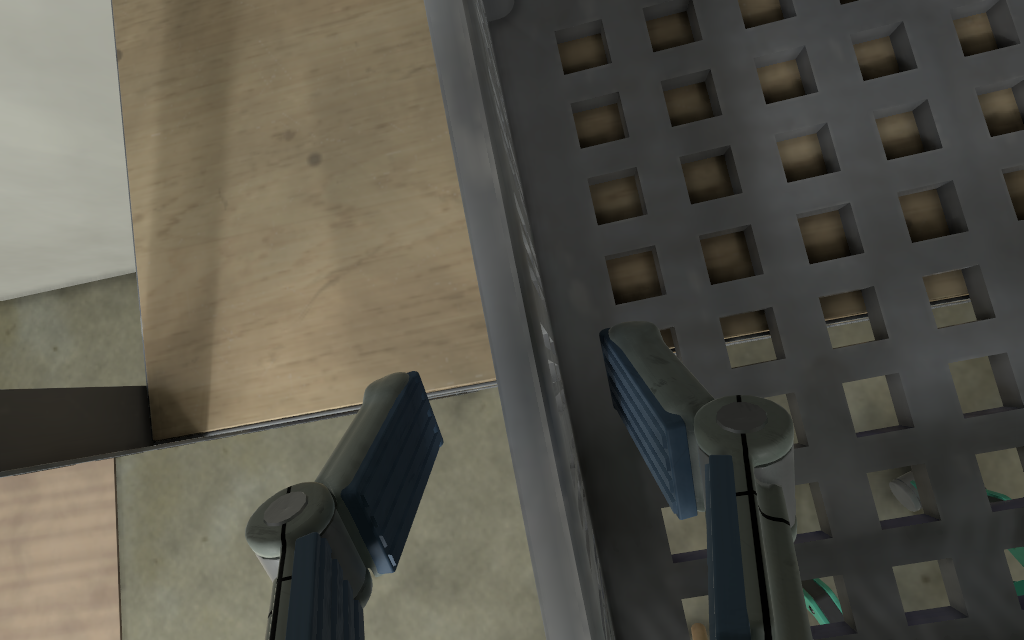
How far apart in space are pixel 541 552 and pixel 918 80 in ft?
0.982

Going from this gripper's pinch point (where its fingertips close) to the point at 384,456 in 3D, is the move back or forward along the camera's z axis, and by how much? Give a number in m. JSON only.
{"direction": "back", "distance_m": 0.019}

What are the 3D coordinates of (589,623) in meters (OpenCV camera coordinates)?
(0.016, 0.061, 0.107)

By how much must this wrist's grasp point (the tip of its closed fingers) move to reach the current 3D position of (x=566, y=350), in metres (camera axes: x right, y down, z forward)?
(0.026, -0.006, 0.145)

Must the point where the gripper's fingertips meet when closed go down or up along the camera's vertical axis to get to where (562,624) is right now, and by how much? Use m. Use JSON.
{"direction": "down", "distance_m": 0.041}

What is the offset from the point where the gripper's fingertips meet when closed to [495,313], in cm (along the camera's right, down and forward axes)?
(-0.5, -2.3, -1.0)

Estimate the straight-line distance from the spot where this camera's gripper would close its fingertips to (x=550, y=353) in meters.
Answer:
0.060

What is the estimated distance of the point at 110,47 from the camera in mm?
558

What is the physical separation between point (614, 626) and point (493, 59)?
27.0 cm

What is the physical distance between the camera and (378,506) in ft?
0.330

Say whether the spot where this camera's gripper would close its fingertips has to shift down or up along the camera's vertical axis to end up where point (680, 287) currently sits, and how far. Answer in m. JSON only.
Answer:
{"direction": "up", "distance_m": 0.038}

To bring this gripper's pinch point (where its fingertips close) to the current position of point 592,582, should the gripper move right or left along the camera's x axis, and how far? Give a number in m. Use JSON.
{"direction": "right", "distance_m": 0.020}

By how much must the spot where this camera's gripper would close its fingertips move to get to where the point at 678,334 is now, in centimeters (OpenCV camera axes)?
(8.2, -1.4, 13.9)

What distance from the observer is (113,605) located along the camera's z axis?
3.875ft

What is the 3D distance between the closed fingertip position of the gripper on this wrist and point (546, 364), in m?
0.020

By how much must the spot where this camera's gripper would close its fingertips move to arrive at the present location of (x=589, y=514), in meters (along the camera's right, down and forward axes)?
(0.034, 0.068, 0.118)

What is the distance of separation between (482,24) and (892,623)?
0.311 meters

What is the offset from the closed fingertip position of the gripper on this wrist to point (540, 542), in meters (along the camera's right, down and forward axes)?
(0.004, 0.025, -0.016)

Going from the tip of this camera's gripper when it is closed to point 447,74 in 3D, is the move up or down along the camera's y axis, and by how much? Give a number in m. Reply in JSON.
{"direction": "up", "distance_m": 0.078}

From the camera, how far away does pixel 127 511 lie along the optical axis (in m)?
1.206
